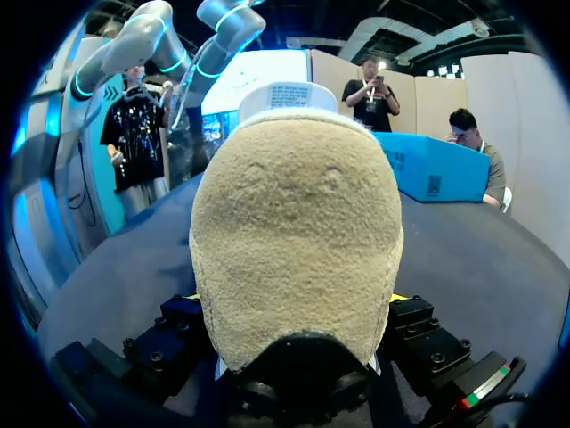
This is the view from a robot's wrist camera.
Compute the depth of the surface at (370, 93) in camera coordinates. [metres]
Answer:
Roughly 1.391 m.
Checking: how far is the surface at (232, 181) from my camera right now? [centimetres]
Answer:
Its depth is about 5.1 cm.
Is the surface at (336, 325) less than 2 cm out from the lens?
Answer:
no
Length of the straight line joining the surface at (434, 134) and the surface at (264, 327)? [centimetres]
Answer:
Estimated: 265.7 cm.
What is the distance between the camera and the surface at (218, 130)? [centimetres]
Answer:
Somewhere near 184.9 cm.
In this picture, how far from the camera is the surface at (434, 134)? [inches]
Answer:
Depth: 68.0 in.
